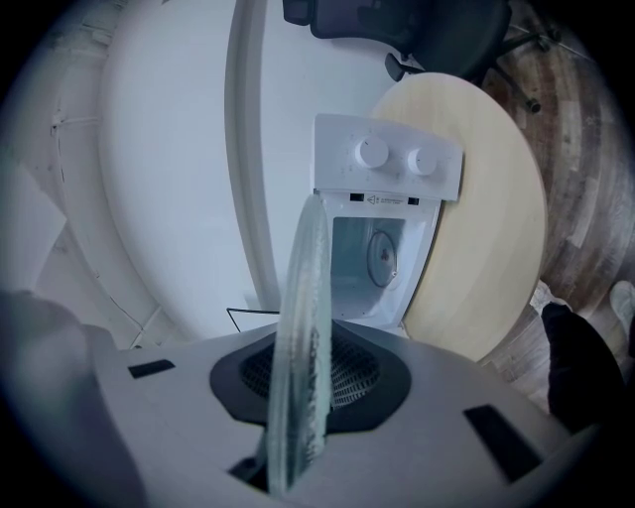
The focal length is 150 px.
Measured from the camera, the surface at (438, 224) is 25.5 cm away.
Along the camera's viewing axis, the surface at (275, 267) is 122.9 cm out.
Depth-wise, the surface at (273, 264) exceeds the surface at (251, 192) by 29.2 cm.
